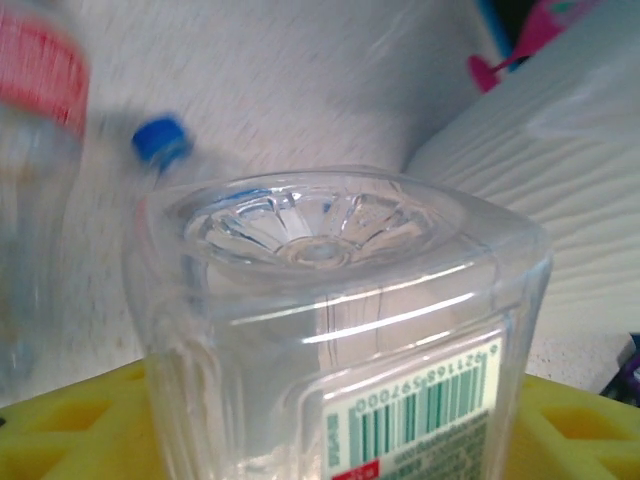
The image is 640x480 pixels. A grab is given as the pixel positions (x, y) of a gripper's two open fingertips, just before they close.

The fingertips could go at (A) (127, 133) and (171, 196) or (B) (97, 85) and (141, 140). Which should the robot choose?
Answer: A

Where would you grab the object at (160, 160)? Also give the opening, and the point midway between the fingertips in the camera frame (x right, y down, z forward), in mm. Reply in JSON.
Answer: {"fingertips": [[106, 167], [199, 161]], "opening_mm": 55, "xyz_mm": [-100, -46, 235]}

